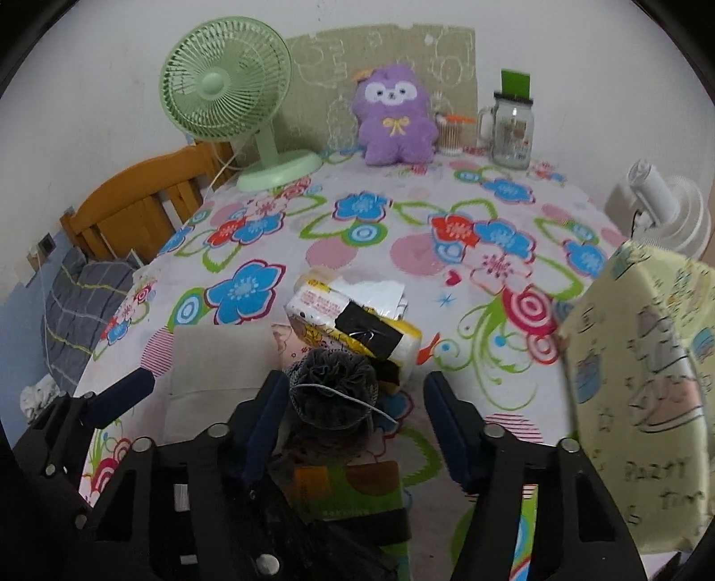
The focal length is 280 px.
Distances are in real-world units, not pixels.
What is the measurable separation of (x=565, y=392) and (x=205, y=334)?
0.24 metres

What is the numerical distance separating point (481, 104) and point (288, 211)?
46.0 centimetres

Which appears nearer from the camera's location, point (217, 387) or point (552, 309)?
point (217, 387)

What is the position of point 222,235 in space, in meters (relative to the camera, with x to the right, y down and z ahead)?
(-0.182, -0.097, 0.339)

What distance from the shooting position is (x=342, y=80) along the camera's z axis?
0.41m

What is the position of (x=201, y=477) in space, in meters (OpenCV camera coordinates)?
(-0.040, 0.045, 0.054)

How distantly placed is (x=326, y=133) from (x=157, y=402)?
57.2 cm

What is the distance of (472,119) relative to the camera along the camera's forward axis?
368 mm

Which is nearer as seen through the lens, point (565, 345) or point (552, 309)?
point (565, 345)

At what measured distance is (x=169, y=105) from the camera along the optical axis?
27.1cm

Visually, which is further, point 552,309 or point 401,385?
point 552,309

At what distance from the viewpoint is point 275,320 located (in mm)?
220

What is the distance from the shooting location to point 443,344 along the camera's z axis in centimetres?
18.4

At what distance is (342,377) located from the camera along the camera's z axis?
12.1 centimetres

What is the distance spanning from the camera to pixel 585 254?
0.739ft

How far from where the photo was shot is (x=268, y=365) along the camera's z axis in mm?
158

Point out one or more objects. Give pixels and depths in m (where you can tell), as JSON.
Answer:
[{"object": "yellow-green fabric bin", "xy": [639, 371]}, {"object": "grey mesh bath pouf", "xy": [335, 383]}, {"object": "tissue pack", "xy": [353, 317], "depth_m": 0.140}]

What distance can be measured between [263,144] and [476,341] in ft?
1.56
